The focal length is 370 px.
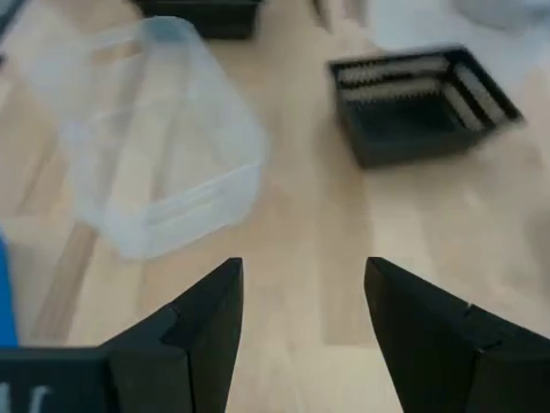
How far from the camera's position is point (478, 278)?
1.007ft

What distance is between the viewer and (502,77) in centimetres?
44.6

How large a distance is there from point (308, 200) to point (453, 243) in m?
0.130

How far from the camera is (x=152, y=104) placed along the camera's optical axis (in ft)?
1.287

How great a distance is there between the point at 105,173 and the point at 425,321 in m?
0.332

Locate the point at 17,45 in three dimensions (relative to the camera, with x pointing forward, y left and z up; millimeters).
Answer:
(436, 308, 193)

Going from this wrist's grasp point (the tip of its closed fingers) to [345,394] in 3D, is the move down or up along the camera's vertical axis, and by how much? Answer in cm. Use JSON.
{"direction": "down", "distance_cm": 11.0}

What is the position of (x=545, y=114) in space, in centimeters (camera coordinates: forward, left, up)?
(41.6, -30.2, 10.3)

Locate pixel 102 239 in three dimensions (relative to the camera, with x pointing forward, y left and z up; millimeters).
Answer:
(307, 144, -27)

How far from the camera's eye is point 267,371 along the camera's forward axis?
0.260m

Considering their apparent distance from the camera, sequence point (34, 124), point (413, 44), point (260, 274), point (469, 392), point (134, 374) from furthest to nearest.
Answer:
point (413, 44), point (34, 124), point (260, 274), point (469, 392), point (134, 374)

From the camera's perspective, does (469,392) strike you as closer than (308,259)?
Yes

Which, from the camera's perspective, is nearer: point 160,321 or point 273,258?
point 160,321

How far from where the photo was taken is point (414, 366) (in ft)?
0.256

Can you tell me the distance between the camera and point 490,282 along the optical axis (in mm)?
305

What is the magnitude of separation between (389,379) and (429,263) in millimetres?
102

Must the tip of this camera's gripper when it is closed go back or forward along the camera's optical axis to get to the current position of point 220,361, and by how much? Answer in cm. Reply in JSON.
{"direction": "back", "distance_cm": 3.3}

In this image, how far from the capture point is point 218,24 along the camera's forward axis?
16.94 inches

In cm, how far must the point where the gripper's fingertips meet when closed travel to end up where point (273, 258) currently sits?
19.9

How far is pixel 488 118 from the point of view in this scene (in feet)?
1.191

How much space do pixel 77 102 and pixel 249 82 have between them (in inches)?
7.31

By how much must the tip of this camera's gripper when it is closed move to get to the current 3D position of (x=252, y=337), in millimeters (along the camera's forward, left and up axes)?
(163, 25, -77)

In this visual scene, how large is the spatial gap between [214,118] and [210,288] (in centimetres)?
32.7

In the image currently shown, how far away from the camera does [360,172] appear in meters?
0.358

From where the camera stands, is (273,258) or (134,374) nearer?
(134,374)

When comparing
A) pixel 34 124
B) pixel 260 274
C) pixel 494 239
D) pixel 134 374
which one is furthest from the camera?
pixel 34 124

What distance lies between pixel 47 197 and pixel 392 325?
0.333 metres
